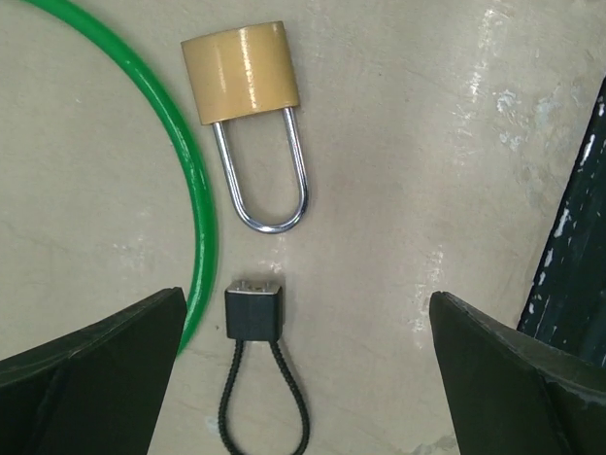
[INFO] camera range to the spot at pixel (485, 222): 0.252 meters.
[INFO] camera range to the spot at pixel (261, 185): 0.255 meters.
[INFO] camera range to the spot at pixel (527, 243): 0.253 meters.
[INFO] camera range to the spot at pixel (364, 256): 0.260 meters.
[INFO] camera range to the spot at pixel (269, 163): 0.252 meters.
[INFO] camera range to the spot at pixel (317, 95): 0.243 meters.
